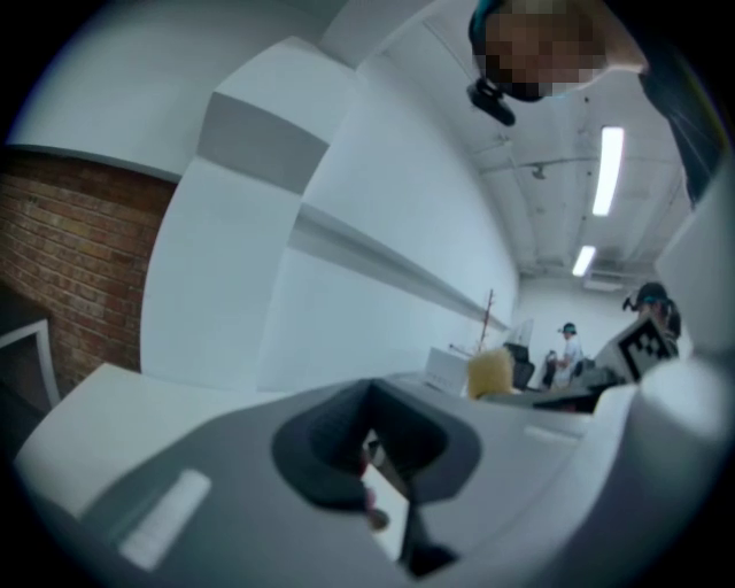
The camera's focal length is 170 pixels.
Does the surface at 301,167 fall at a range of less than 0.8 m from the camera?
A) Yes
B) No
A
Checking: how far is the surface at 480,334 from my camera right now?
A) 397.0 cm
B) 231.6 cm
B
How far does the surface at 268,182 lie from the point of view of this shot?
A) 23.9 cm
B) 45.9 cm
B
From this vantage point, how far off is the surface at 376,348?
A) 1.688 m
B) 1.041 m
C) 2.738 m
B
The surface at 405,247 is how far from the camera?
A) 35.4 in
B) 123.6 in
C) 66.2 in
A
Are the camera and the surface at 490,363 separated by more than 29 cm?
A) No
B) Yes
A
